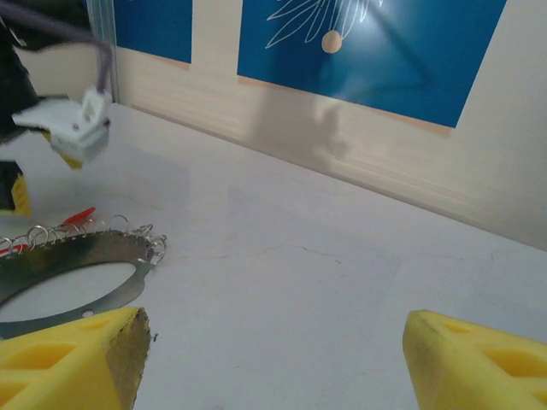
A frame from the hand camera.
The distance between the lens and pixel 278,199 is 50.2cm.
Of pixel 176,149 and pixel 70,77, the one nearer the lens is pixel 176,149.
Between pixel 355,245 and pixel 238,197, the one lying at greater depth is pixel 238,197.
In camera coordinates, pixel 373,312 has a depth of 32.6cm.
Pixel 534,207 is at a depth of 49.1cm.
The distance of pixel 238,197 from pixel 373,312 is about 25.0cm.
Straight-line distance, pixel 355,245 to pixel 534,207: 29.4cm.
